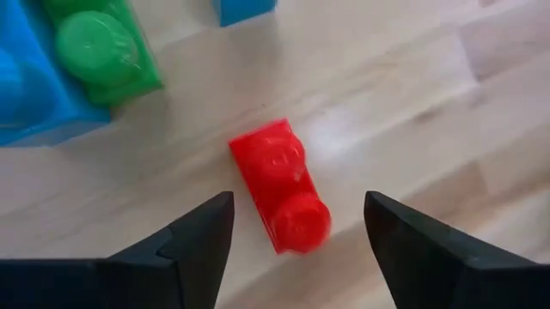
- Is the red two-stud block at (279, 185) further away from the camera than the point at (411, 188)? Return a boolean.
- false
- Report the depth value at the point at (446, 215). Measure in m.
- I'd say 0.180m.
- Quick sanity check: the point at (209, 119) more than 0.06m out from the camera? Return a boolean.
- true
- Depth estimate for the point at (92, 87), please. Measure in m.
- Estimated at 0.115m.
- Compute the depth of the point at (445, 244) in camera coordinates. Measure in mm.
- 65mm.
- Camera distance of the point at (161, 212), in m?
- Somewhere near 0.145m.
